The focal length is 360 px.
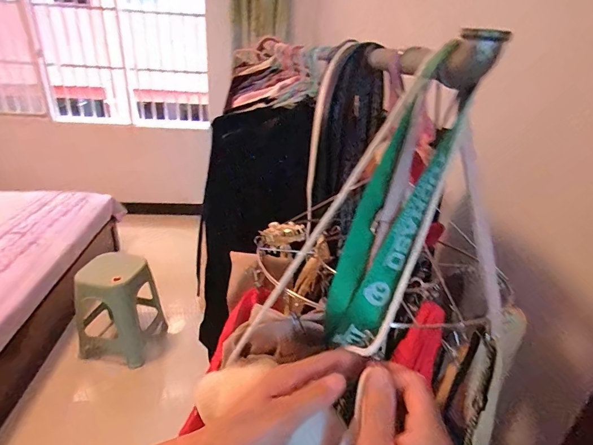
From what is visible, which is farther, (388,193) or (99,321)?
(99,321)

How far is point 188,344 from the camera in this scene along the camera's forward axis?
1.95m

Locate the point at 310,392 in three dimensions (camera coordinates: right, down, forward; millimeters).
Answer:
(12, 139, 294)

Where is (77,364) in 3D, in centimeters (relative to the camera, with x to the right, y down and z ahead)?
(-111.1, 72.1, 181.9)

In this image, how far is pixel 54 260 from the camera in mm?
1899

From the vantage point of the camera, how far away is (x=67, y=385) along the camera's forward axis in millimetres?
1772

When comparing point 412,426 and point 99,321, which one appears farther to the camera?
point 99,321

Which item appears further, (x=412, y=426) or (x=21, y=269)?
(x=21, y=269)

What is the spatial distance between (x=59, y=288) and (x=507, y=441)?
6.709 feet

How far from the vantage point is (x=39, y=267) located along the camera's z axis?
6.019 feet

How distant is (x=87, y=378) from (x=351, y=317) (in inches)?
78.07

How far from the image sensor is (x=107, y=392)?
5.952ft

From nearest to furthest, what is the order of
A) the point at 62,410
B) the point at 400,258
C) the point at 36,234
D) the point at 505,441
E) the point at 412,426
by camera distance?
the point at 412,426 → the point at 400,258 → the point at 505,441 → the point at 62,410 → the point at 36,234

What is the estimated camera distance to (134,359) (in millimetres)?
1901

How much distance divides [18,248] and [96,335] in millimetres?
611

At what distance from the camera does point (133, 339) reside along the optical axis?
75.58 inches

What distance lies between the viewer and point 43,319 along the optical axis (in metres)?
1.81

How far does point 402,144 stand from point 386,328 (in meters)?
0.15

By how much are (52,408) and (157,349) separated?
514 mm

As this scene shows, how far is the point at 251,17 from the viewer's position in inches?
101.87

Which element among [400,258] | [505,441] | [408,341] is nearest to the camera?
[400,258]

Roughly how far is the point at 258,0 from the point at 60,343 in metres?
2.44

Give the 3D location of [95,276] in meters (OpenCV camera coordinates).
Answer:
(-0.915, 0.248, 1.633)
